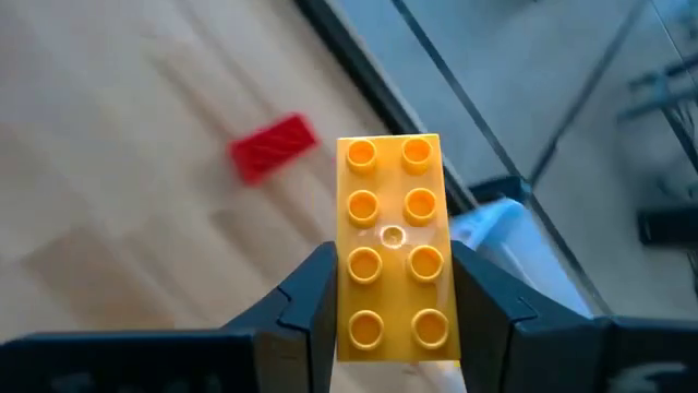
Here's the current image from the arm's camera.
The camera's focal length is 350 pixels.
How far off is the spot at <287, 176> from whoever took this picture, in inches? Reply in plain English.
From where the picture was taken, the spot at <287, 176> is about 11.5 inches away.
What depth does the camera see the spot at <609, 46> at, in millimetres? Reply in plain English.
The camera is separated from the spot at <609, 46> by 3026 millimetres.
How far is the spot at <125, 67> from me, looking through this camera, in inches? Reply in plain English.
From the lens, the spot at <125, 67> is about 9.7 inches away.
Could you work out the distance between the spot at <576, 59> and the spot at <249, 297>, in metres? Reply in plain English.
As the crow flies, the spot at <576, 59> to the spot at <249, 297> is 3.201 metres.
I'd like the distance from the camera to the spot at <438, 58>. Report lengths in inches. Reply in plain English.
The spot at <438, 58> appears at a camera distance of 72.0 inches.
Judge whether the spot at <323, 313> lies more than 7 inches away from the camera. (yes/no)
No
